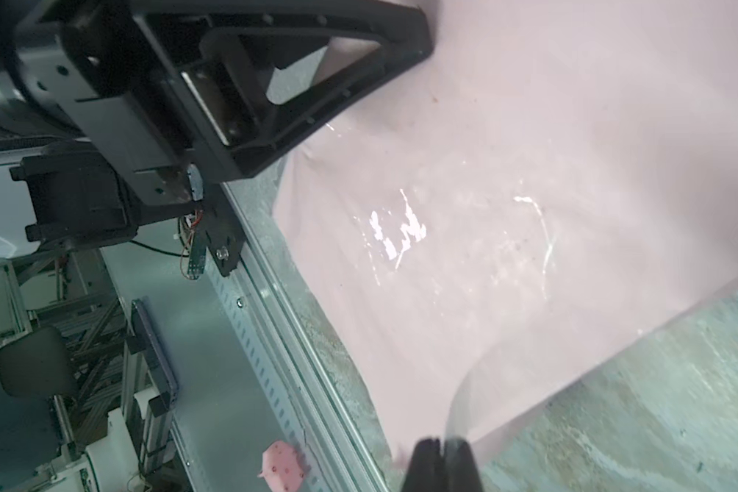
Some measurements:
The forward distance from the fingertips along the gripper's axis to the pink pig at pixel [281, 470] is 23.2 cm.
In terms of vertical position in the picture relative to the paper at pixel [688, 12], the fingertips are further down.
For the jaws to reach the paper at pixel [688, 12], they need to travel 4.7 cm to the right, 7.3 cm up and 3.3 cm forward.
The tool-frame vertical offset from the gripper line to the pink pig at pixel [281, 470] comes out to 32.9 cm down.
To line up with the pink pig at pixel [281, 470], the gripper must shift left.
